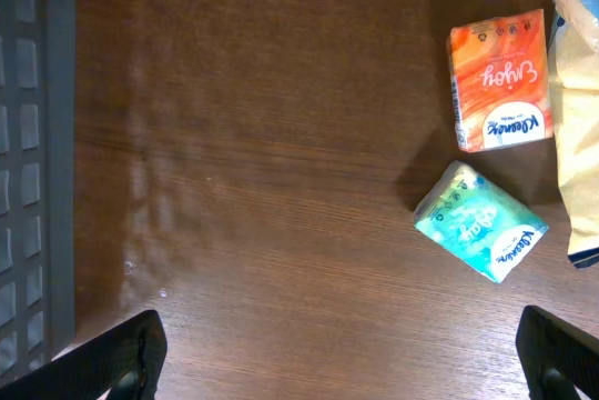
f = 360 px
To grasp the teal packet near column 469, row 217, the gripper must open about 5 centimetres.
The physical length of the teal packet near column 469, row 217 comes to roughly 8 centimetres.
